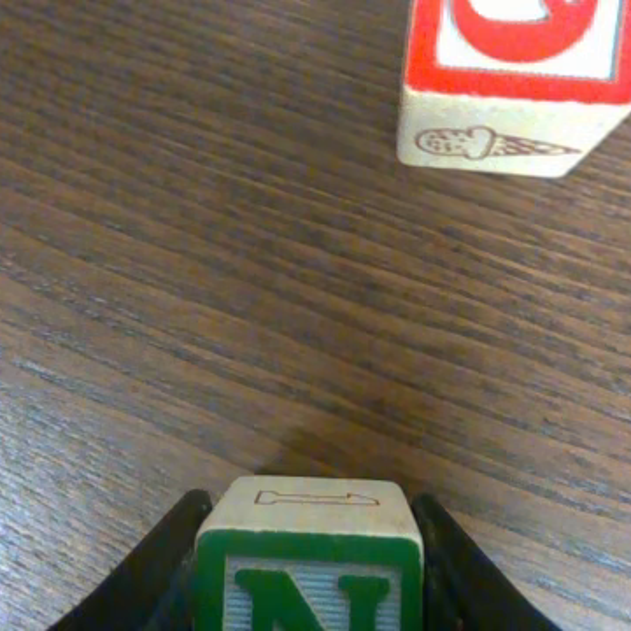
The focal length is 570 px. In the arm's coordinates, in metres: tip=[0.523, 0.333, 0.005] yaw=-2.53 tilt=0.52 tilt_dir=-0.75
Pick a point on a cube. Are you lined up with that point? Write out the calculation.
Cube: pixel (307, 567)
Where the gripper would land: (304, 522)
Error right in the picture ≈ 0.003 m
Error up in the picture ≈ 0.000 m
Picture right, in the arm's axes = (cos(yaw), sin(yaw)) = (cos(-2.53), sin(-2.53)) = (-0.819, -0.574)
Picture up, in the arm's axes = (-sin(yaw), cos(yaw)) = (0.574, -0.819)
Move = error right · picture right + error up · picture up = 0.003 · (-0.819, -0.574) + 0.000 · (0.574, -0.819) = (-0.002, -0.002) m
New position = tip + move = (0.523, 0.333) + (-0.002, -0.002) = (0.521, 0.331) m
Length of the move = √((-0.002)² + (-0.002)²) = 0.003 m
Lined up (within 0.02 m)? 0.003 < 0.02, so yes
